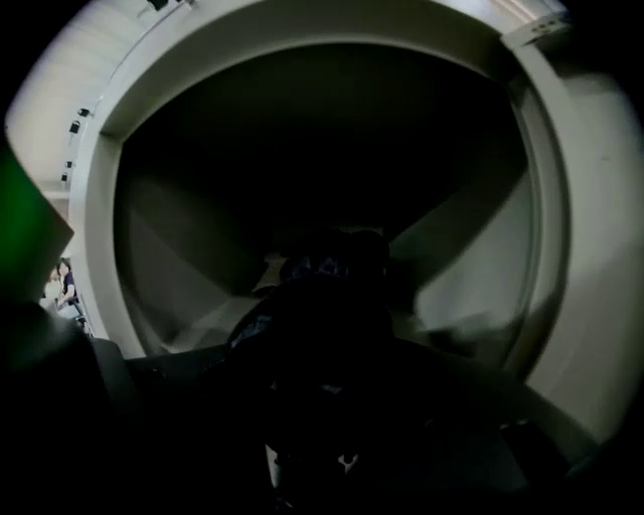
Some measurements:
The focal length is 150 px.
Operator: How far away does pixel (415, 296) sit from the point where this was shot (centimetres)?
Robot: 21.0 cm
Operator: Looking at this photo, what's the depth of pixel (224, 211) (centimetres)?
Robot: 24.1 cm
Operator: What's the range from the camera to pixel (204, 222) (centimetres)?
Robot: 19.9 cm
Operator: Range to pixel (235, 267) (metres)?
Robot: 0.272 m
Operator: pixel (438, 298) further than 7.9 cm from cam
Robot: yes
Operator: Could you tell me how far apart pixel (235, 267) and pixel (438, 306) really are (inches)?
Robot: 13.1 in
